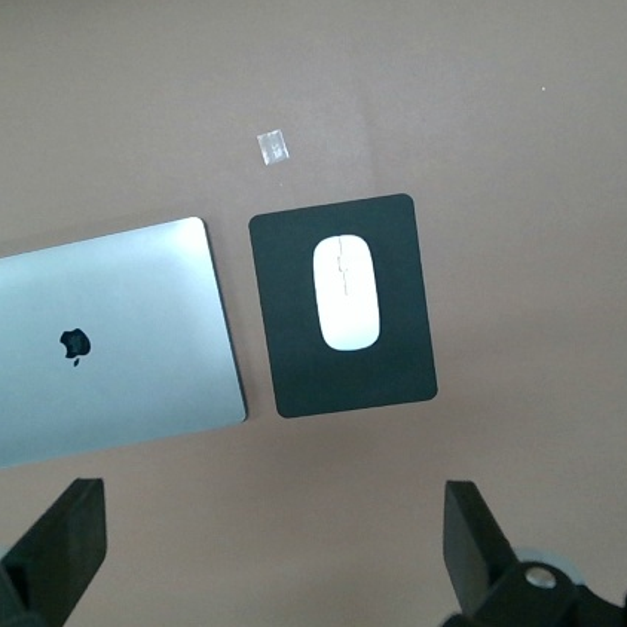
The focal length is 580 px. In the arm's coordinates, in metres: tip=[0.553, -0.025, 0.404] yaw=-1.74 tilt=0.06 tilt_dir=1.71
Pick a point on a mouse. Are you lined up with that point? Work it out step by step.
Mouse: at (345, 284)
Where the gripper would land: (326, 295)
Error right in the picture ≈ 0.018 m
Error up in the picture ≈ 0.011 m
Picture right, in the arm's axes = (cos(yaw), sin(yaw)) = (cos(-1.74), sin(-1.74)) = (-0.168, -0.986)
Picture up, in the arm's axes = (-sin(yaw), cos(yaw)) = (0.986, -0.168)
Move = error right · picture right + error up · picture up = 0.018 · (-0.168, -0.986) + 0.011 · (0.986, -0.168) = (0.008, -0.020) m
Target = tip + move = (0.553, -0.025) + (0.008, -0.020) = (0.561, -0.045) m
Distance to move = √(0.008² + (-0.020)²) = 0.022 m
Lined up (within 0.02 m)? 0.022 ≥ 0.02, so no
